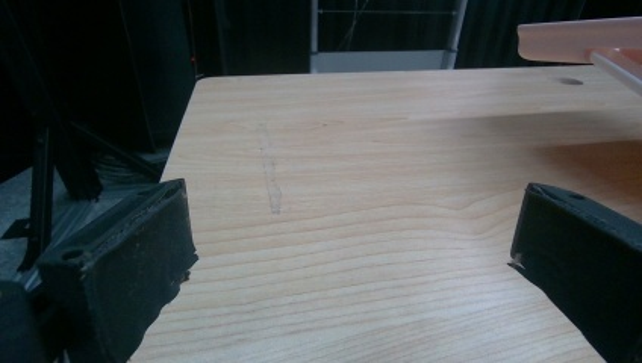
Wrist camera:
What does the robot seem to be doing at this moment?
Hovering with its gripper open and empty

Could you figure out which of the point at (580, 37) and point (221, 120) is farther away?
Point (221, 120)

How far back from point (309, 150) is point (465, 94) along the optical axis?
168mm

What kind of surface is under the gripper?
It's a light tabletop with a wood-grain pattern.

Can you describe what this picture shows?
Two dark, worn gripper fingers are held open over a mostly bare, light wood-grain surface, with part of a pinkish-orange object at the upper right and a dark background behind.

